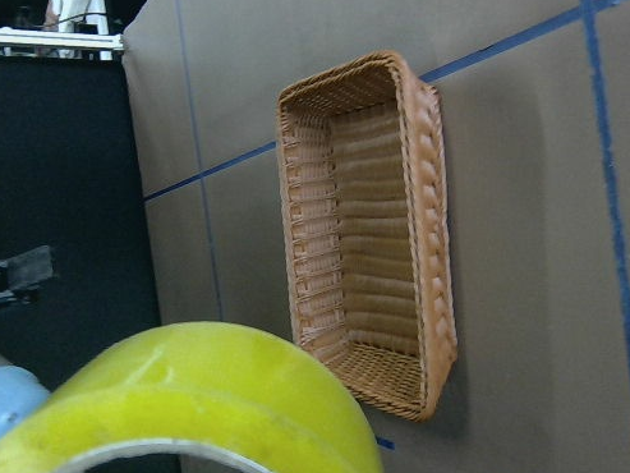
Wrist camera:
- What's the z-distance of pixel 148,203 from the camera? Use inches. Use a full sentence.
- The z-distance from the camera to pixel 148,203 is 56.7 in.
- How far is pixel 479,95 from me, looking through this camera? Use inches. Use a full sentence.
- The distance between the lens and pixel 479,95 is 20.8 in.
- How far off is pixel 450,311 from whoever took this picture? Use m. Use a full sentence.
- Relative to the camera, pixel 450,311 sits at a depth of 0.578 m.
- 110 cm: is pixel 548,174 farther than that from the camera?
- No
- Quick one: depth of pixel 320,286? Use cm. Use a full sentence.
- From the viewpoint of this photo, pixel 320,286 is 72.6 cm away.
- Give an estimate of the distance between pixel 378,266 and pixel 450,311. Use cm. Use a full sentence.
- The distance of pixel 378,266 from pixel 450,311 is about 11.7 cm.
